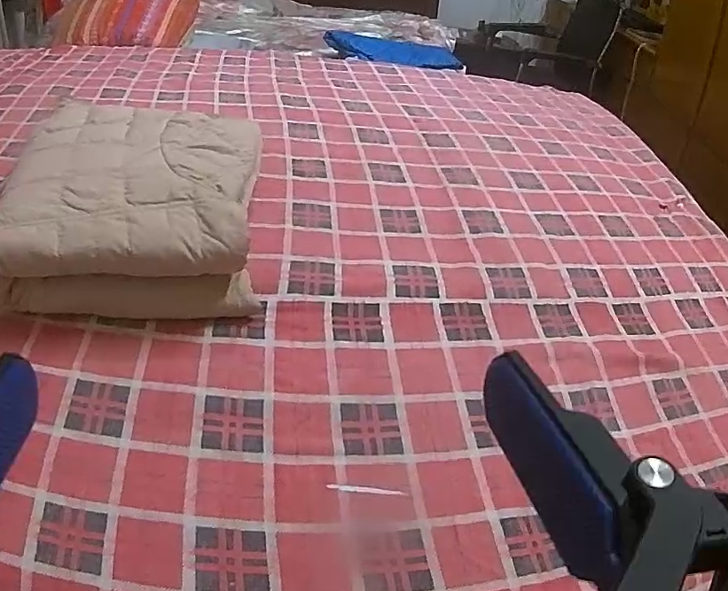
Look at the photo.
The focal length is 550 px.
Estimate the extra distance from the camera to the surface at [457, 10] compared with the surface at [226, 3]. (Unit: m)
0.55
Could you tell me how far apart the surface at [123, 190] and the surface at [457, 10] really are, in m?
2.98
Camera-to-surface at [559, 178] range, in m?
0.84
In this picture, how far from the camera is the surface at [123, 190], in m?
0.42
